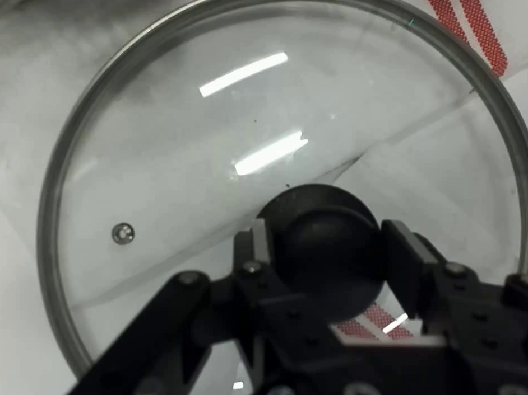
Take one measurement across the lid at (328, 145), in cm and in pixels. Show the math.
Actual span ≈ 23.9 cm
Opposite edges: (40, 208), (513, 105)
Span in the image = sqrt((513 - 40)^2 + (208 - 105)^2) = 484 px
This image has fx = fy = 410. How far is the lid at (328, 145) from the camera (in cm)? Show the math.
Distance from the camera = focal length * actual span / span in the image = 410 * 23.9 / 484 = 20.2 cm
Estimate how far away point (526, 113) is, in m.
0.240
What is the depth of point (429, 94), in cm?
23.2
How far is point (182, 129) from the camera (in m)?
0.220
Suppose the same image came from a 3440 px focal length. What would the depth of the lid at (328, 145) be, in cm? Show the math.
Distance from the camera = focal length * actual span / span in the image = 3440 * 23.9 / 484 = 169.9 cm
